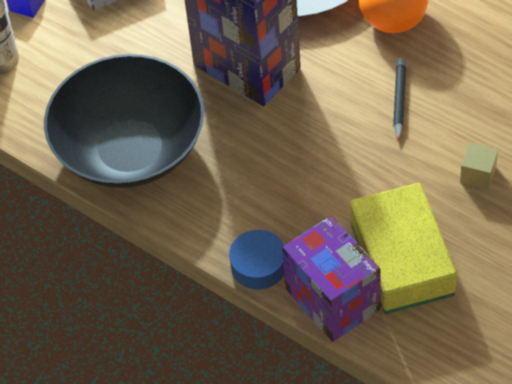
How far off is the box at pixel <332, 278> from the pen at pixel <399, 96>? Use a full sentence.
The estimated distance from the box at pixel <332, 278> to the pen at pixel <399, 96> is 0.28 m.
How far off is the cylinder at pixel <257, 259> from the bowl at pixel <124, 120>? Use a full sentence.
The estimated distance from the cylinder at pixel <257, 259> to the bowl at pixel <124, 120> is 0.24 m.
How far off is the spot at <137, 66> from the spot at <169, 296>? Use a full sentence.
The estimated distance from the spot at <137, 66> to the spot at <169, 296> is 0.80 m.
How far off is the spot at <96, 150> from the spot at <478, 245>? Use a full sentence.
The estimated distance from the spot at <96, 150> to the spot at <478, 245> is 0.40 m.
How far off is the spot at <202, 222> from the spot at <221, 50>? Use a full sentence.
The estimated distance from the spot at <202, 222> to the spot at <221, 50> is 0.18 m.
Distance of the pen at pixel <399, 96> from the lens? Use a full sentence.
The camera sees the pen at pixel <399, 96> at a depth of 1.76 m.
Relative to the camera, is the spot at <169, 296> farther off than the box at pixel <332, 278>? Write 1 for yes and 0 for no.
1
